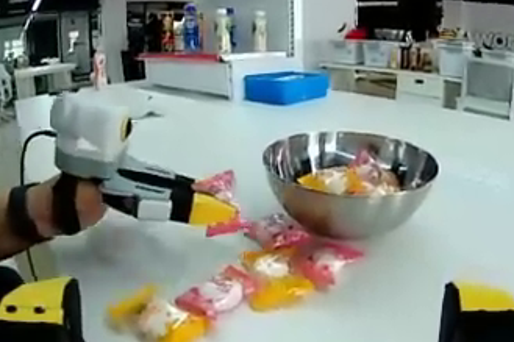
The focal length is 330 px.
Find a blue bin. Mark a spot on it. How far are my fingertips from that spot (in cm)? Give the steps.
Where the fingertips would meet: pixel (280, 262), depth ~ 12.8 cm
Blue bin: pixel (286, 86), depth ~ 108.2 cm
Forward = object depth - fingertip depth = 108.2 - 12.8 = 95.4 cm
Right of the fingertips ~ 10.1 cm
Down from the fingertips ~ -19.2 cm
Straight-line distance = sqrt(forward**2 + right**2 + down**2) = sqrt(95.4**2 + 10.1**2 + (-19.2)**2) = 97.8 cm
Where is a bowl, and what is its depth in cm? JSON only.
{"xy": [352, 199], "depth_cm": 27.0}
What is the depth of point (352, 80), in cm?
307.9
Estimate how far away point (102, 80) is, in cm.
163.8
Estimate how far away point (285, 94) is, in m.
1.083
